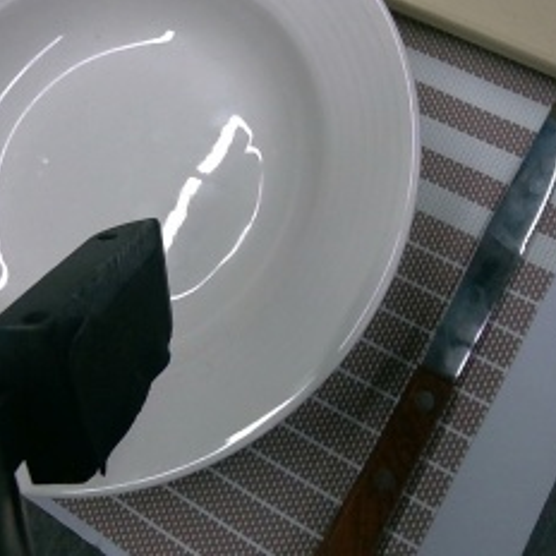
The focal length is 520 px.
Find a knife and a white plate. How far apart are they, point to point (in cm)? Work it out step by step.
Knife: pixel (458, 341), depth ≈ 17.3 cm
White plate: pixel (111, 197), depth ≈ 19.3 cm
Gap across the image ≈ 13.4 cm
Depth gap = 19.3 - 17.3 = 2.0 cm
Total distance = √(gap across the image² + depth gap²) = √(13.4² + 2.0²) = 13.5 cm
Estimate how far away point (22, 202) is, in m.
0.19
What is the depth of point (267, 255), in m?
0.18
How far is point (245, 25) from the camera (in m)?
0.19
